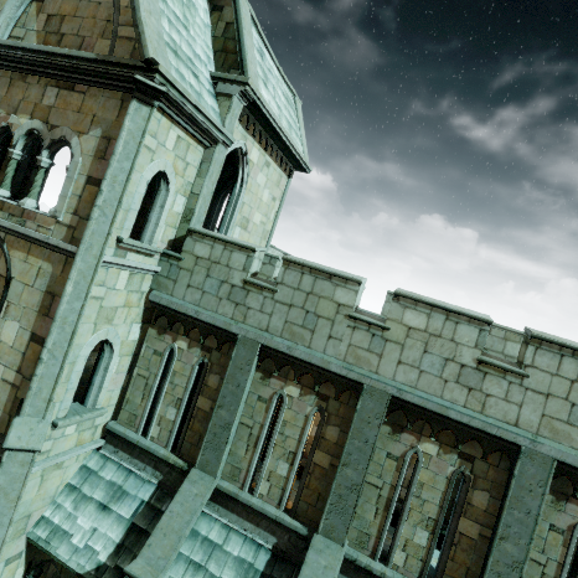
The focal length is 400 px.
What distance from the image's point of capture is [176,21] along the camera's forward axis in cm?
962

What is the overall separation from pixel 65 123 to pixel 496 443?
38.7 feet

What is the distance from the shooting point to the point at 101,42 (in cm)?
902

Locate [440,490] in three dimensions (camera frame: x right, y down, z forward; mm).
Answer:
(3163, 4154, 8466)

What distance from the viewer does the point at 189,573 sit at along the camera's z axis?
907cm

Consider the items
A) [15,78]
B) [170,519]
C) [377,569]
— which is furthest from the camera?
[15,78]

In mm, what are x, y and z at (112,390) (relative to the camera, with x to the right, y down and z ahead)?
(-4666, 2640, 10821)

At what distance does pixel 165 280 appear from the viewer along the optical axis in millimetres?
10664

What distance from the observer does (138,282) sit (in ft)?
33.9

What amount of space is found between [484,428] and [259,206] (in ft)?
35.0

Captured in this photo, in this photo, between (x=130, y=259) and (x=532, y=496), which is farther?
(x=130, y=259)

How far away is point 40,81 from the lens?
376 inches

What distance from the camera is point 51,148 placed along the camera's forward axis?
929 centimetres

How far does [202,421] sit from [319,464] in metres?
3.09

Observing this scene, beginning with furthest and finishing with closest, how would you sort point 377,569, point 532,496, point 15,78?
point 15,78 → point 377,569 → point 532,496

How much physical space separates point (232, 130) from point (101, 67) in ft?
12.4

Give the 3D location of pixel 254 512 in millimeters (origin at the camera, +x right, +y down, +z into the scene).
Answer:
(-773, 5120, 9531)

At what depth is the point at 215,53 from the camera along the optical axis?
11.5m

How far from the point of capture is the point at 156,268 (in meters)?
10.6

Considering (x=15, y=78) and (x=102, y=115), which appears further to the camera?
(x=15, y=78)

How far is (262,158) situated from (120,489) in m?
11.0

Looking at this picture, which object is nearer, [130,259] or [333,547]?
[333,547]

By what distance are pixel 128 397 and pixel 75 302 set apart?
354 cm
